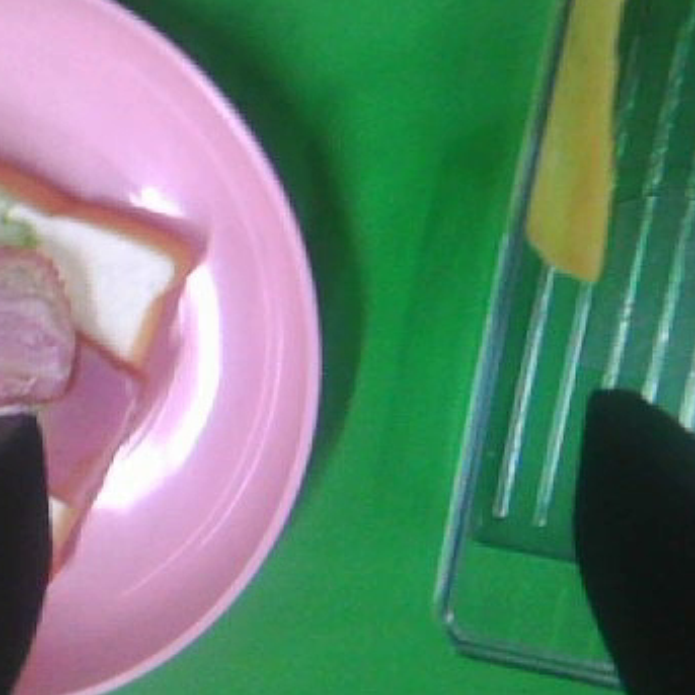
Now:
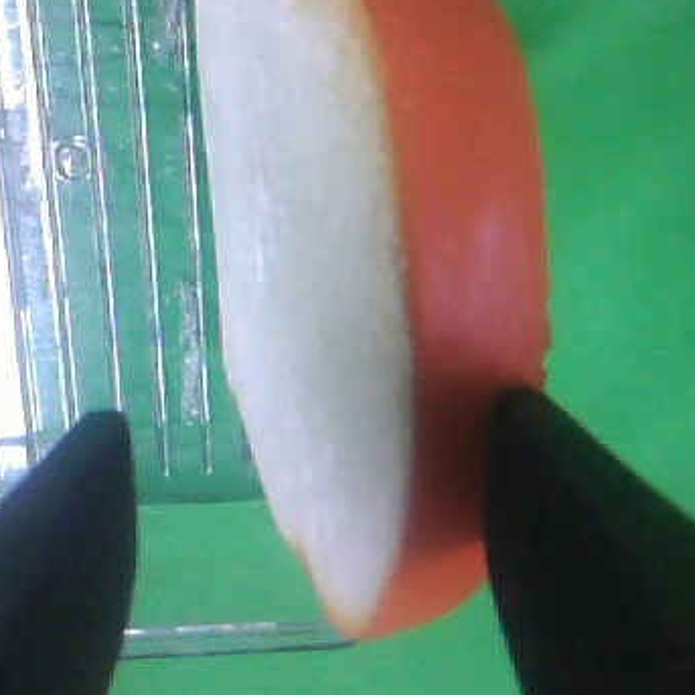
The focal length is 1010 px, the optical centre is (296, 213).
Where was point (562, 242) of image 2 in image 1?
out of view
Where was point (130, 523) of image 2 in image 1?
on the gripper
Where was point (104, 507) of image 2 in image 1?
on the gripper
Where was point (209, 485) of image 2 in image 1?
out of view
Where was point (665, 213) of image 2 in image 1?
out of view
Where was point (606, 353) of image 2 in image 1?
out of view
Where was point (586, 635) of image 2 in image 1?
on the gripper
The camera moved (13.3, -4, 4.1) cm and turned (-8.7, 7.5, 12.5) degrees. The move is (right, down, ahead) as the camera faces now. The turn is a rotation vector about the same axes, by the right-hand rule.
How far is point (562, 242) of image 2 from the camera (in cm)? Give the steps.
In image 1: out of view, so can't triangulate
Depth ≈ 25.4 cm
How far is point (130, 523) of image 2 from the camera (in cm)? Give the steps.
In image 1: it moves with the camera, so can't triangulate
Depth ≈ 11.6 cm
